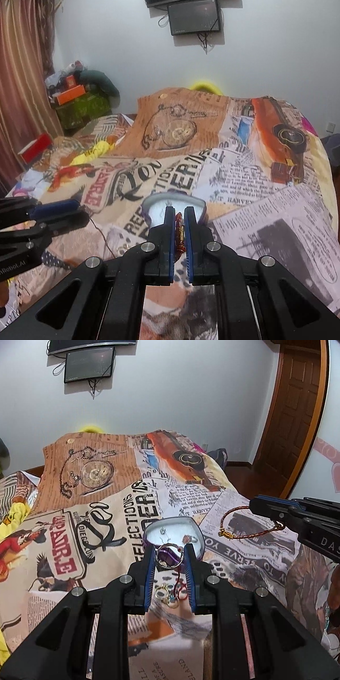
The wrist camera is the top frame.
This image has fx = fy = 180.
How far away from the viewer does the point at x=270, y=130 sit? Round it. -> 23 in, roughly.
What is the distance between the camera and the point at x=167, y=66? Round it. -> It's roughly 52 in from the lens.
I'm wondering how far the point at x=167, y=66 is from the point at x=50, y=88. Round it. -> The distance is about 48 in.
Camera distance of the point at x=154, y=39? Round it. -> I'd estimate 47 in.
need distance the point at x=114, y=190 to the point at x=270, y=130
Round it. -> Straight line: 23 in.
Check whether the distance from the camera to the point at x=304, y=161 exceeds 30 in. (Y/N) -> N
